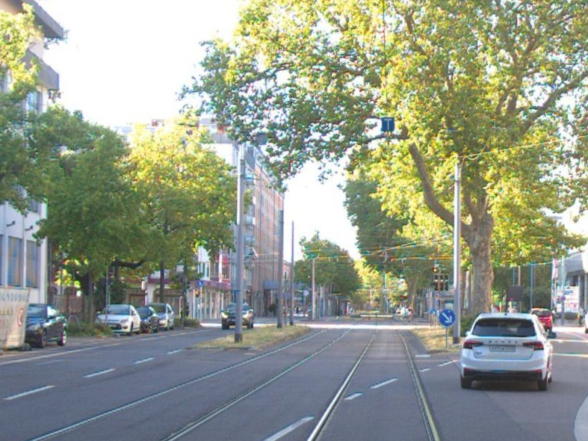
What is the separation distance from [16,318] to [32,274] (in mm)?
24881

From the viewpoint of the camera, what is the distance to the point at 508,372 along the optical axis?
2219cm

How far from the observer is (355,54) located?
49053 mm

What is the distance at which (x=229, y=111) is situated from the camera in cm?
5133

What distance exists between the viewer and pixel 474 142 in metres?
47.7

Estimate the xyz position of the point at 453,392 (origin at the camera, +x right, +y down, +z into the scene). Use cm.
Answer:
(292, 301, 2195)

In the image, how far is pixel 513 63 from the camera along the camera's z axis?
5231 cm

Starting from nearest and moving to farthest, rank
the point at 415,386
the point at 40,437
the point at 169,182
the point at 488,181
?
1. the point at 40,437
2. the point at 415,386
3. the point at 488,181
4. the point at 169,182

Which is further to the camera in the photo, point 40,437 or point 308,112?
point 308,112

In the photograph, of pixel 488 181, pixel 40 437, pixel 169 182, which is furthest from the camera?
pixel 169 182

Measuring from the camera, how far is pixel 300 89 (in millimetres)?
58875

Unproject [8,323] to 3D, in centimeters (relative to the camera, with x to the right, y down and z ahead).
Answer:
(-880, 308, 3893)

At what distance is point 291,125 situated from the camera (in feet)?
171

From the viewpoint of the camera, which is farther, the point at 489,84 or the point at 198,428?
the point at 489,84

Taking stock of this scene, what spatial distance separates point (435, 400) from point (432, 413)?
2779 millimetres

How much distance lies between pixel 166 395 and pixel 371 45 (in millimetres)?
25801

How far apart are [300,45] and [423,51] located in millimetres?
4987

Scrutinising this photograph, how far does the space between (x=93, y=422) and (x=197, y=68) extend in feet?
121

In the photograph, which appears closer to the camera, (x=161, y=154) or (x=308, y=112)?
(x=308, y=112)

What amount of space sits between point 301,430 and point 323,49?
3511cm

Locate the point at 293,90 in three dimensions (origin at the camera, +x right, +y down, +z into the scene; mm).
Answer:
(1, -5244, 51924)

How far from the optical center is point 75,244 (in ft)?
199

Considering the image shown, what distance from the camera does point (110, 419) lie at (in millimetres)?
16572
